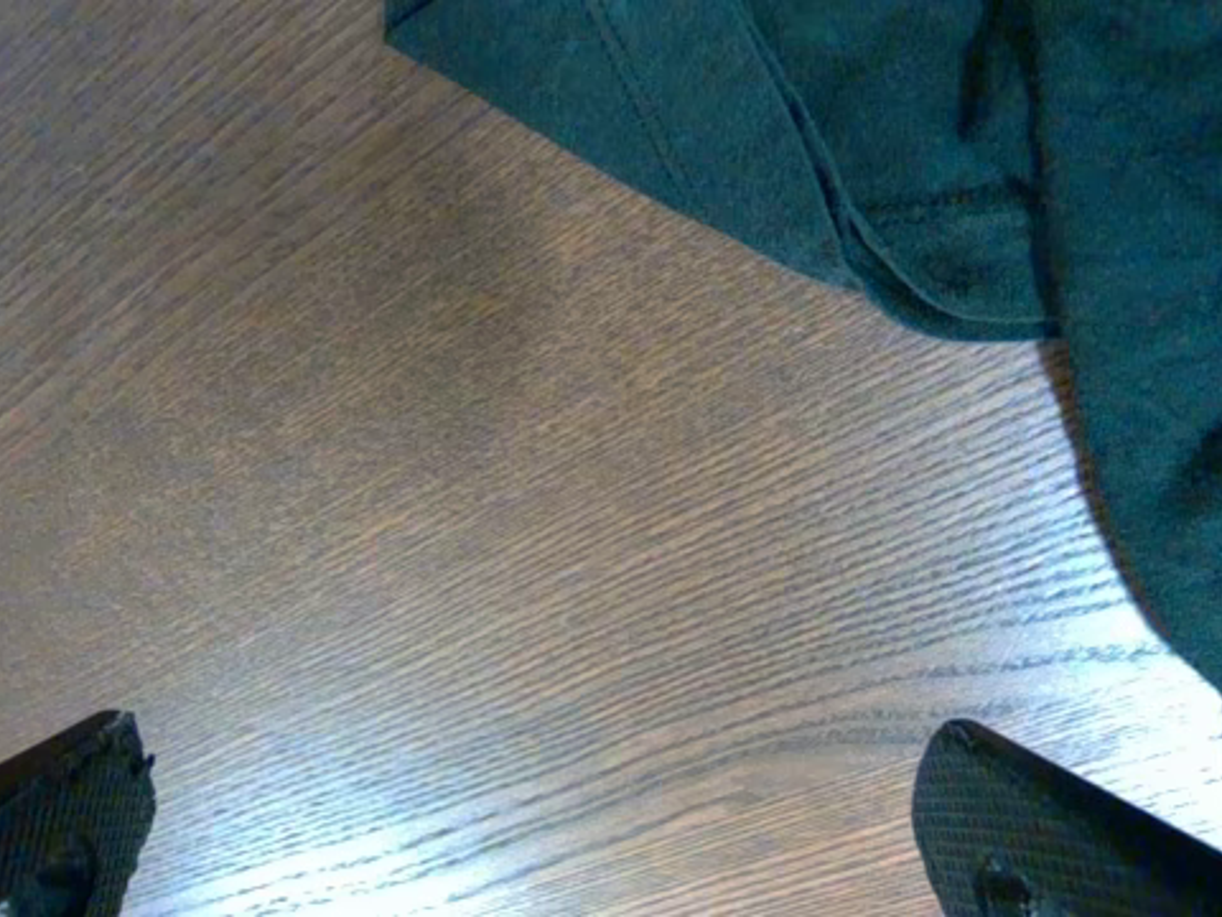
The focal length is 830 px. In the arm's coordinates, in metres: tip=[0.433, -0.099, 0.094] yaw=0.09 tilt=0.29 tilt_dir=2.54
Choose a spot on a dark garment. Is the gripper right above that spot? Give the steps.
Dark garment: at (1057, 166)
Spot straight below the gripper: (635, 504)
Offset right in the picture ≈ 0.076 m
Offset up in the picture ≈ 0.072 m
Picture right, in the arm's axes = (cos(yaw), sin(yaw)) = (cos(0.09), sin(0.09)) = (0.996, 0.090)
Picture up, in the arm's axes = (-sin(yaw), cos(yaw)) = (-0.090, 0.996)
Move = offset right × picture right + offset up × picture up = 0.076 × (0.996, 0.090) + 0.072 × (-0.090, 0.996) = (0.069, 0.079) m
Target = tip + move = (0.433, -0.099) + (0.069, 0.079) = (0.502, -0.020) m
Length of the move = √(0.069² + 0.079²) = 0.105 m
Lined up (within 0.02 m)? 0.105 ≥ 0.02, so no
